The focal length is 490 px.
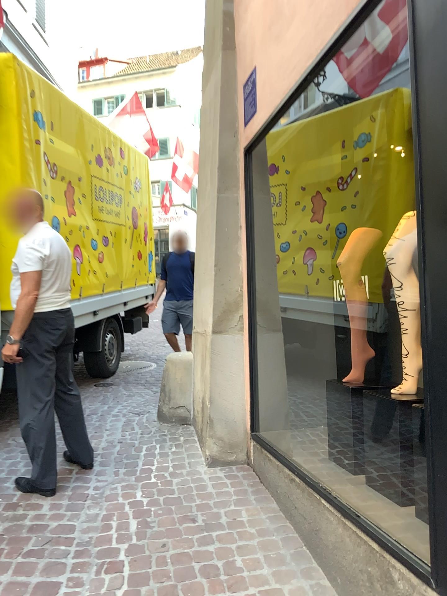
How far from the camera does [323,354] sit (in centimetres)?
320

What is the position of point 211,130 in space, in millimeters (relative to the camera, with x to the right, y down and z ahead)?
(-90, -1190, 3547)

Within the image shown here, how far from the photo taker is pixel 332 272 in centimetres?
320

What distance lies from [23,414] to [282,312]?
1.64m

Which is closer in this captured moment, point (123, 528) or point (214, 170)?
point (123, 528)

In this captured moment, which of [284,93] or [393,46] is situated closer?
[393,46]

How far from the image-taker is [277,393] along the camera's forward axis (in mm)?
3076

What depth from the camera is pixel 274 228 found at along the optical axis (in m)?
3.21

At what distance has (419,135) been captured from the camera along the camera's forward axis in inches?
52.4

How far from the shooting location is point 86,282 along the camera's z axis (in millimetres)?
4812

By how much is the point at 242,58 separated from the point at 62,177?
6.44 feet

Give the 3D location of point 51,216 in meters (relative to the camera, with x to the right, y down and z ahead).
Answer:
(-1.41, -0.65, 4.02)

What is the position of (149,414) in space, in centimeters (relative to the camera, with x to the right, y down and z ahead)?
(-62, 97, 405)

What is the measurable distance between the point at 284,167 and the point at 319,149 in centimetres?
26

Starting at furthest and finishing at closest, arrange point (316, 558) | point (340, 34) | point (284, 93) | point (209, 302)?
point (209, 302)
point (284, 93)
point (316, 558)
point (340, 34)

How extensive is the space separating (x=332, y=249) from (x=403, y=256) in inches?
45.6

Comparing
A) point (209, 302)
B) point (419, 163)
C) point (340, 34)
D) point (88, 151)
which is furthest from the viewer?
point (88, 151)

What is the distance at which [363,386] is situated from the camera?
2408 millimetres

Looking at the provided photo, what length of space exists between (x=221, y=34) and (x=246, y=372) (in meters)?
2.30

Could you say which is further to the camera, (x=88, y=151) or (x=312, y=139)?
(x=88, y=151)

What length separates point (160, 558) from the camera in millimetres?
2141

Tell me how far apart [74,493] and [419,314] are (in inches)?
85.3

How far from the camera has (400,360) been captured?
2.03 m
